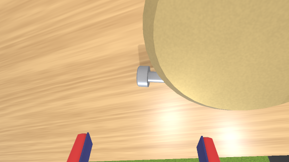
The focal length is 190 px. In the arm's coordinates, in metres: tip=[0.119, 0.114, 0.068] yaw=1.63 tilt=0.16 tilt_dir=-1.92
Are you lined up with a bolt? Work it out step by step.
Bolt: at (146, 76)
Where the gripper would land: (157, 78)
Error right in the image ≈ -0.010 m
Error up in the image ≈ 0.004 m
Image right, in the arm's axes = (cos(yaw), sin(yaw)) = (cos(1.63), sin(1.63)) = (-0.059, 0.998)
Image up, in the arm's axes = (-sin(yaw), cos(yaw)) = (-0.998, -0.059)
Move = error right × image right + error up × image up = -0.010 × (-0.059, 0.998) + 0.004 × (-0.998, -0.059) = (-0.003, -0.010) m
Target = tip + move = (0.119, 0.114) + (-0.003, -0.010) = (0.116, 0.104) m
Distance to move = √((-0.003)² + (-0.010)²) = 0.010 m
Lined up (within 0.02 m)? 0.010 < 0.02, so yes
